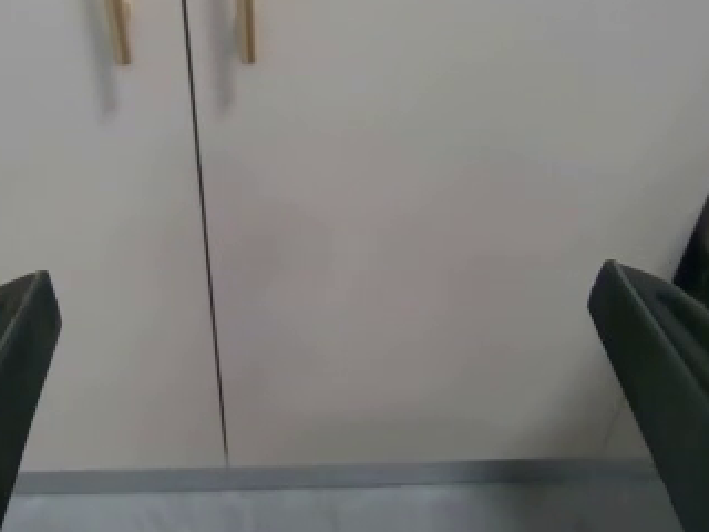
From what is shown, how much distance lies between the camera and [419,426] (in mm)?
729

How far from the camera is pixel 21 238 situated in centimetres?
54.5

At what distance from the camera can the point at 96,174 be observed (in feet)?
1.71

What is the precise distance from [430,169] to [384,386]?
0.761ft

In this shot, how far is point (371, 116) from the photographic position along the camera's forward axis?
0.52m

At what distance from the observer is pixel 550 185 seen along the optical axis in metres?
0.58

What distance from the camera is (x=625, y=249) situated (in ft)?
2.05

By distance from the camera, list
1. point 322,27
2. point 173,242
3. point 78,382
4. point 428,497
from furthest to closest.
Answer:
1. point 428,497
2. point 78,382
3. point 173,242
4. point 322,27

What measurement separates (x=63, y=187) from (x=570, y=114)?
1.226 feet

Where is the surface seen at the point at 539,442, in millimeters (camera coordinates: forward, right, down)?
(762, 190, 185)

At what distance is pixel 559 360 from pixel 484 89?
0.949 ft

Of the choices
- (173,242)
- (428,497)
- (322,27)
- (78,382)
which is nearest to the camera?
(322,27)

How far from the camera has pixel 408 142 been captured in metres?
0.54

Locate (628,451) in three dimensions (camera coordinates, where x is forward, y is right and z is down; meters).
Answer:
(0.785, 0.288, 0.198)

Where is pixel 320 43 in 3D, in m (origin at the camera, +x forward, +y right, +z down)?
(0.486, -0.025, -0.146)

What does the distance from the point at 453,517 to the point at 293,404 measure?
0.920ft

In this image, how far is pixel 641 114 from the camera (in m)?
0.55

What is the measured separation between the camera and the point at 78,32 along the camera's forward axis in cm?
46.1

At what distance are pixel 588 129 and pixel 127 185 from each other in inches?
13.41

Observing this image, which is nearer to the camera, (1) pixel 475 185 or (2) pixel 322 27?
(2) pixel 322 27

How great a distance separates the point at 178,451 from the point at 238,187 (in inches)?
12.40

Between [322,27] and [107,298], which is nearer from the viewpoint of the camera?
[322,27]

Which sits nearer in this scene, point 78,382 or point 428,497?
point 78,382
